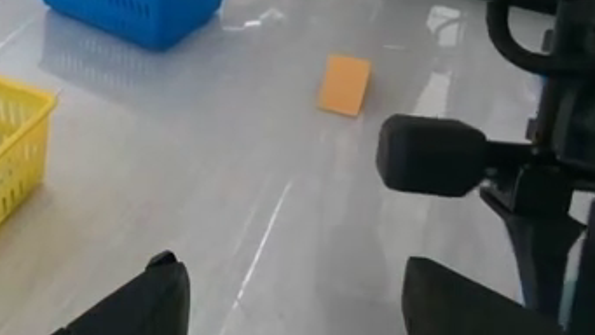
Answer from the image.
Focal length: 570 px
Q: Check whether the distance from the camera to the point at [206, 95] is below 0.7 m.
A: Yes.
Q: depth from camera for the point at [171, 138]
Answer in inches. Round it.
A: About 15 in.
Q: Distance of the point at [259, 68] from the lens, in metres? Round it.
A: About 0.44 m.
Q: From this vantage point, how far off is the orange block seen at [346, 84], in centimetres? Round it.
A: About 41 cm.
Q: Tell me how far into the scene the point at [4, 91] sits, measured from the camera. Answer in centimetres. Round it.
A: About 30 cm.
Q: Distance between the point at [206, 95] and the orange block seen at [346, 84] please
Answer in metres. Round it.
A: About 0.10 m.
